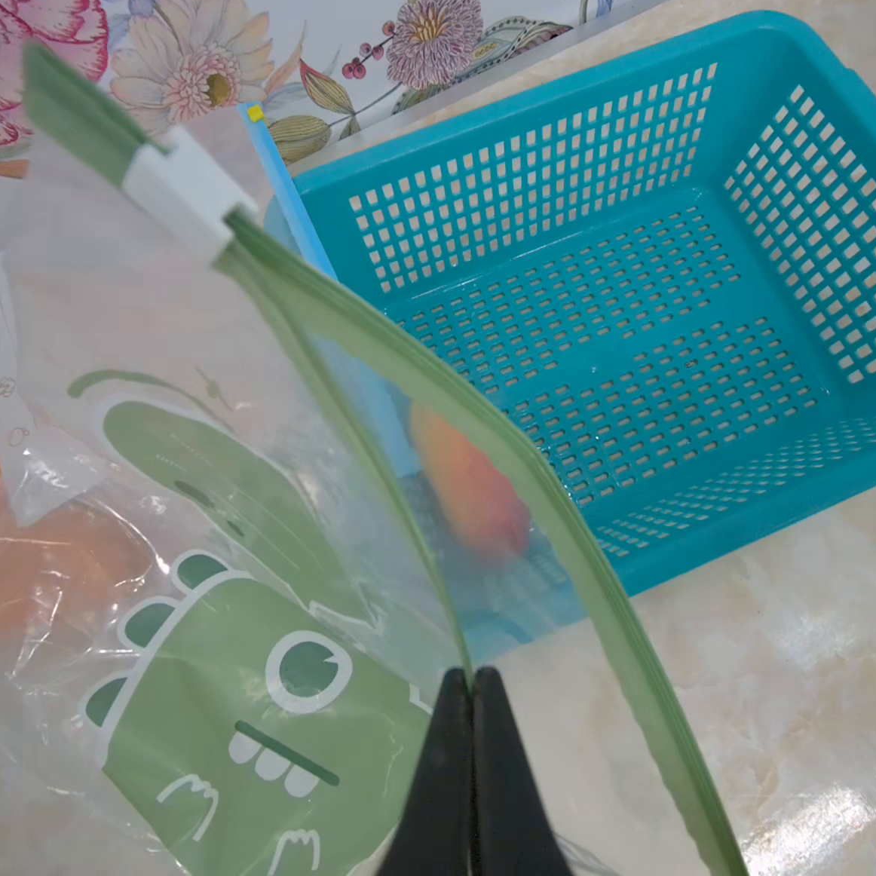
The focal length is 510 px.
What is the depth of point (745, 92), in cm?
33.4
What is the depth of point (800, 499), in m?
0.228
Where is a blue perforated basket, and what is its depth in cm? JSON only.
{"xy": [776, 284], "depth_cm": 35.8}
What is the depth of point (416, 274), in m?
0.363
